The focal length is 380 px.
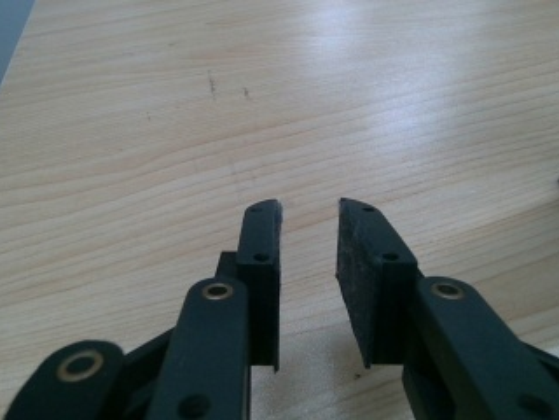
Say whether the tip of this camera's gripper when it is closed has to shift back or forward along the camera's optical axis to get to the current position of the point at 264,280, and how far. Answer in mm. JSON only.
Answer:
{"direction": "back", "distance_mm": 35}

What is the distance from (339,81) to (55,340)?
8.26 inches

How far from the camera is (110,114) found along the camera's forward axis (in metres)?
0.235

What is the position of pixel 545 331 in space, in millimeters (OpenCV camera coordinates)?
(92, 42, 133)

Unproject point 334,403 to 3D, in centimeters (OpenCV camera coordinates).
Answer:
(1.7, 6.2, 12.1)

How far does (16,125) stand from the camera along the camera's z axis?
23.4 cm

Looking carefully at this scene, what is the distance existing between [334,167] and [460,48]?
0.153m

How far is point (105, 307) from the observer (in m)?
0.147

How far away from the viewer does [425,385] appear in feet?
0.236

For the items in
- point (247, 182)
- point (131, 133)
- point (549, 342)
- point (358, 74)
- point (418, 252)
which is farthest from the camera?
point (358, 74)

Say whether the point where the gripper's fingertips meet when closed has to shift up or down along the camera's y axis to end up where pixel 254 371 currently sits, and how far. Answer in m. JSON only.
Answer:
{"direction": "down", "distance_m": 0.049}

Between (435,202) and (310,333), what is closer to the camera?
(310,333)

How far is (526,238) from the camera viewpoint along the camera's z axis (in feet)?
0.521

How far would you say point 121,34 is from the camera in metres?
0.313

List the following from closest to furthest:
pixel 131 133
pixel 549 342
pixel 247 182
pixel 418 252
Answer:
pixel 549 342 < pixel 418 252 < pixel 247 182 < pixel 131 133

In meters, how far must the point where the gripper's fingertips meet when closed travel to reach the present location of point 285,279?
0.045

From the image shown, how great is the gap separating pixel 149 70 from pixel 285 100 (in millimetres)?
108

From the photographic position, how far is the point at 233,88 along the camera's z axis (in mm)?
247

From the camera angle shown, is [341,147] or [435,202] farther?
[341,147]

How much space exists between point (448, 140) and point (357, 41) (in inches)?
4.84

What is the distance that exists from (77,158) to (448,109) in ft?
0.697

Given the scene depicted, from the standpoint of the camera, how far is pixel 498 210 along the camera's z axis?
169 millimetres

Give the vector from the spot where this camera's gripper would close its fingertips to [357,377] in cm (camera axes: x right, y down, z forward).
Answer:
(1.8, 4.9, 1.3)

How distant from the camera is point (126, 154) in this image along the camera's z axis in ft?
0.683

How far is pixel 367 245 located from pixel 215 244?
0.094 m

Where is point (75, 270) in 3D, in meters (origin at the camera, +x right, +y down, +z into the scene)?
(-0.087, 0.026, 0.159)

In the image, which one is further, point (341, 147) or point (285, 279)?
point (341, 147)
